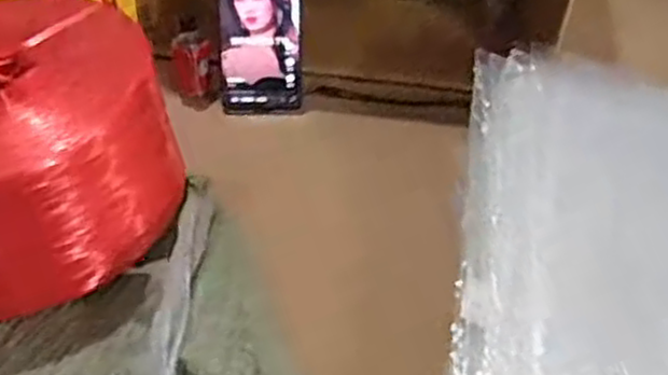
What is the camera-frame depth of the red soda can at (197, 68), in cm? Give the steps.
Opposite edges: (191, 31), (198, 106)
True span across the view ≈ 7.2 cm
Span in pixels = √((198 - 191)² + (106 - 31)²) = 75 px
Focal length ≈ 780 px
Depth = focal length · true span / span in pixels = 780 · 7.2 / 75 = 74.9 cm
